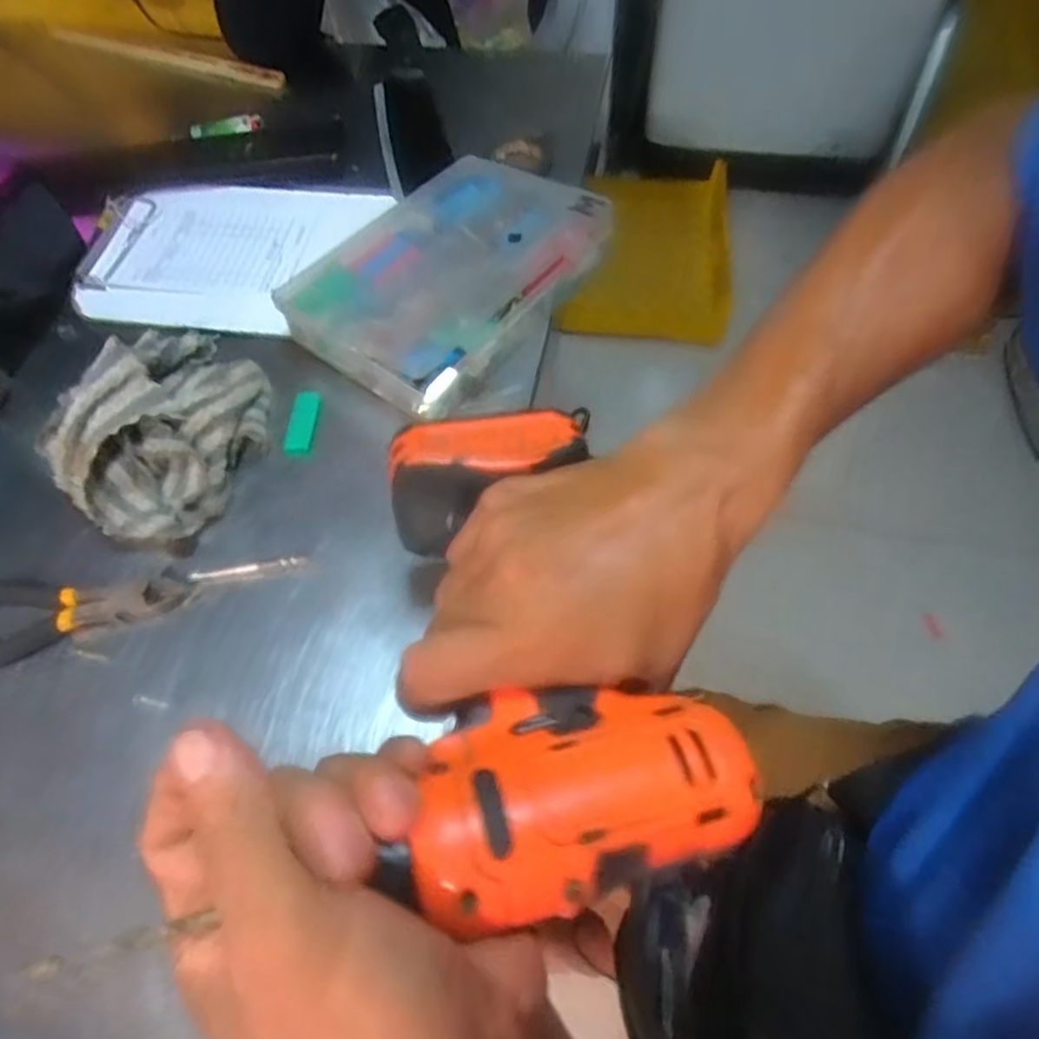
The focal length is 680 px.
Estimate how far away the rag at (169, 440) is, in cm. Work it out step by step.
Opposite edges: (215, 340), (94, 526)
Real size ≈ 13.0 cm
Apparent size = √((215 − 94)² + (526 − 340)²) = 222 px
Depth = focal length × real size ÷ apparent size = 680 × 13.0 ÷ 222 = 39.8 cm
